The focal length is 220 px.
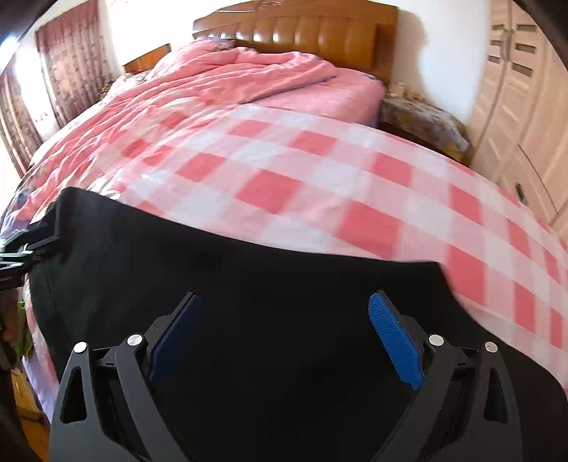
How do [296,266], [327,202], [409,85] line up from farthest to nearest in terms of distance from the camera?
[409,85]
[327,202]
[296,266]

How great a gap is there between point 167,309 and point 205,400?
82mm

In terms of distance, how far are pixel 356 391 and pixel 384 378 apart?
0.069 feet

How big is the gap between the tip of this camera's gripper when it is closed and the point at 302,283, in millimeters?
35

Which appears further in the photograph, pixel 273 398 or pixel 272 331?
pixel 272 331

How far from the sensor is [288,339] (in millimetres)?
140

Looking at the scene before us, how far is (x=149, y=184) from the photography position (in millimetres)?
267

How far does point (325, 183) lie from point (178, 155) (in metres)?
0.236

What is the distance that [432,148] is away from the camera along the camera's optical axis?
3.252ft

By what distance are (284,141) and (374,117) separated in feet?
2.978

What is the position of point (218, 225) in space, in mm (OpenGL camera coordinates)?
(-67, 9, -213)

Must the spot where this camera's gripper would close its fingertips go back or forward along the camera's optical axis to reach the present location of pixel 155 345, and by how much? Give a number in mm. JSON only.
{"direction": "back", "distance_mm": 65}

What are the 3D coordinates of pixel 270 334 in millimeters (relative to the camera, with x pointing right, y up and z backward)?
(-11, -69, -143)

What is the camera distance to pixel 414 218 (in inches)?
8.09

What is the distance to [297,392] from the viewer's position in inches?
4.64

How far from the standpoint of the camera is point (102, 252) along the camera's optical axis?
0.194m

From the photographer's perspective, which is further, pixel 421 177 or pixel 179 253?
pixel 421 177

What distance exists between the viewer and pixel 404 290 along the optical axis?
0.143 meters

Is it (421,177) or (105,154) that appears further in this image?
(105,154)

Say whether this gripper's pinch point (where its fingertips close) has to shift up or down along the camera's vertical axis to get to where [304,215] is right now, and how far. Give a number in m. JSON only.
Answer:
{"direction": "up", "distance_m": 0.055}

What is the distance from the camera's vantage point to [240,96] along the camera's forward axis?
663 mm

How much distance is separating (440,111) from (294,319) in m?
1.584

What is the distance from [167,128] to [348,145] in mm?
384

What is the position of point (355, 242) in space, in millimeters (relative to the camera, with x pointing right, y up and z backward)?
(64, -7, -194)

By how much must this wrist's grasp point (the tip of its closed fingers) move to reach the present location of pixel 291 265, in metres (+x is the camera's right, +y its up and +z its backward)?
(0.004, 0.013, -0.042)

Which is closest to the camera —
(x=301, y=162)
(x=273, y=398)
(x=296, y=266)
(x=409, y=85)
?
(x=273, y=398)

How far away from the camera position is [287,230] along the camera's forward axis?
206mm
